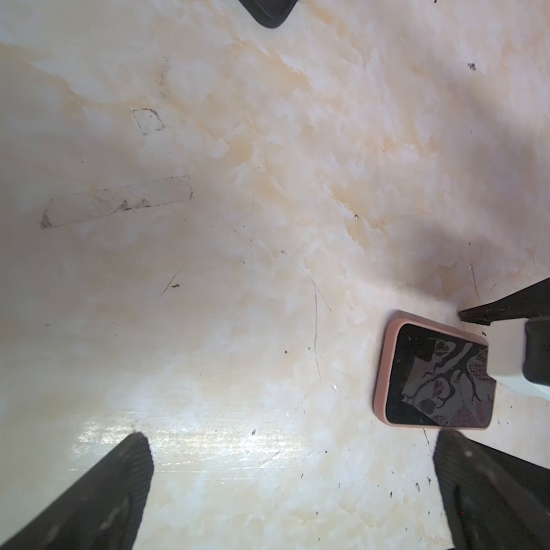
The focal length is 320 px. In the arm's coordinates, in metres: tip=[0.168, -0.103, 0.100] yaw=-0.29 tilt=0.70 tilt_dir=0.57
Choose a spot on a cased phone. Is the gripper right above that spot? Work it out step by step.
Cased phone: at (437, 385)
Where the gripper would land: (205, 377)
Offset right in the picture ≈ 0.191 m
Offset up in the picture ≈ -0.032 m
Picture right, in the arm's axes = (cos(yaw), sin(yaw)) = (cos(-0.29), sin(-0.29)) = (0.958, -0.286)
Picture up, in the arm's axes = (-sin(yaw), cos(yaw)) = (0.286, 0.958)
Move = offset right · picture right + offset up · picture up = 0.191 · (0.958, -0.286) + (-0.032) · (0.286, 0.958) = (0.174, -0.085) m
Goal = tip + move = (0.168, -0.103) + (0.174, -0.085) = (0.342, -0.188) m
Distance to move = √(0.174² + (-0.085)²) = 0.194 m
Lined up (within 0.02 m)? 0.194 ≥ 0.02, so no
